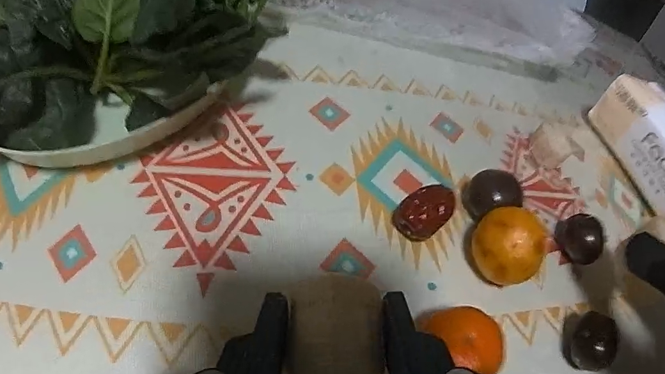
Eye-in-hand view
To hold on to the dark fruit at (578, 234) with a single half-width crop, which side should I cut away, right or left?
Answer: left
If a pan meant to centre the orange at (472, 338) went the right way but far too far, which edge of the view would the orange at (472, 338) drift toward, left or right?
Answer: left
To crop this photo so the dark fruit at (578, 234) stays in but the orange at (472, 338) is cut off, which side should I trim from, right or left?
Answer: left
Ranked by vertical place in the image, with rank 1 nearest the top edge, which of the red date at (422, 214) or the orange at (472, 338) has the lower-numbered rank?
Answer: the red date
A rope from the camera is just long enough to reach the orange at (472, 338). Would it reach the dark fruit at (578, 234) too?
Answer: no
